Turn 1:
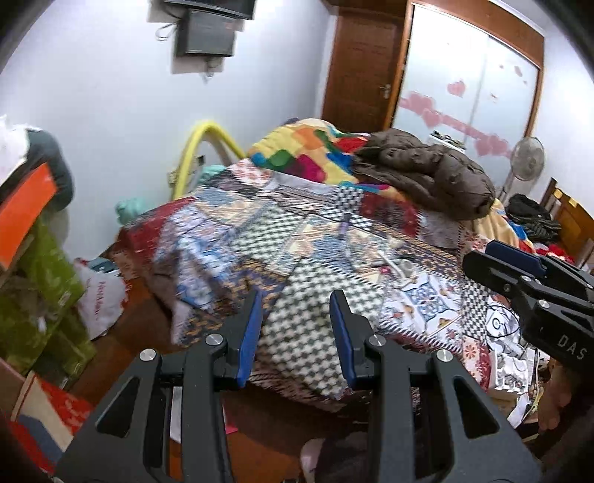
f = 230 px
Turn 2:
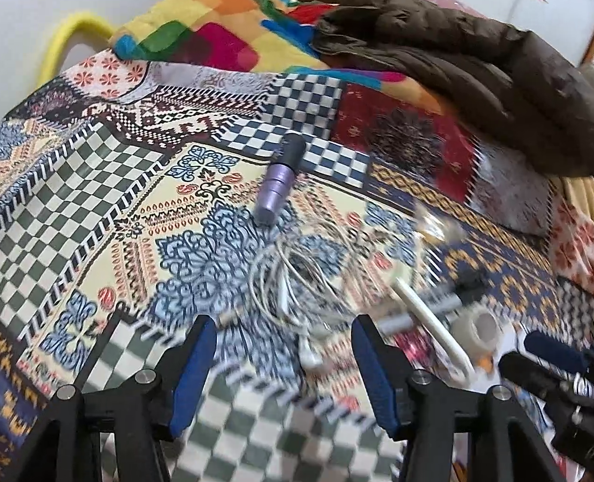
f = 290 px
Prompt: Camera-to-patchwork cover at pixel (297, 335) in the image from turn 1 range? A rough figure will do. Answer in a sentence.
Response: It's about 41 cm away.

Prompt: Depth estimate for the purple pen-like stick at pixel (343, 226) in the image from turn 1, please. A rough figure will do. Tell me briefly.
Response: Roughly 58 cm from the viewpoint.

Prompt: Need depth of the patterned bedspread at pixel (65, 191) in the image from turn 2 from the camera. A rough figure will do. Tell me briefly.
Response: 19 cm, roughly.

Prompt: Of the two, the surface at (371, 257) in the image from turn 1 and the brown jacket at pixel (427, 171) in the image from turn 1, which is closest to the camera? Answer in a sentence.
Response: The nearer one is the surface at (371, 257) in the image from turn 1.

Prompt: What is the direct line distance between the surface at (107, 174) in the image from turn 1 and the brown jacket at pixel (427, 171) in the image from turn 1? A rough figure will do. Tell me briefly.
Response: Close to 134 cm.

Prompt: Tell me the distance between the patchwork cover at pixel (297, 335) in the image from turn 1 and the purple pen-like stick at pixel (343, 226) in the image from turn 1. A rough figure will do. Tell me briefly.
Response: 30 cm or so.

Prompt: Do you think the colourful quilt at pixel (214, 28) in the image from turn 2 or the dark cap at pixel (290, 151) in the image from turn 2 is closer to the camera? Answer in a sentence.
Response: The dark cap is closer to the camera.

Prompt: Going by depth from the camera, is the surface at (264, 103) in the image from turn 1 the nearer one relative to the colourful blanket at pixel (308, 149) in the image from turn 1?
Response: Nope

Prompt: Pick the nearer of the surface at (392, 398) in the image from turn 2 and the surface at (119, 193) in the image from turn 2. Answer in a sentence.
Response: The surface at (392, 398) in the image from turn 2 is closer.

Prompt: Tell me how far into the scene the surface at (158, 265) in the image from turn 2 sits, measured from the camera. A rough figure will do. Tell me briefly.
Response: 17 cm.

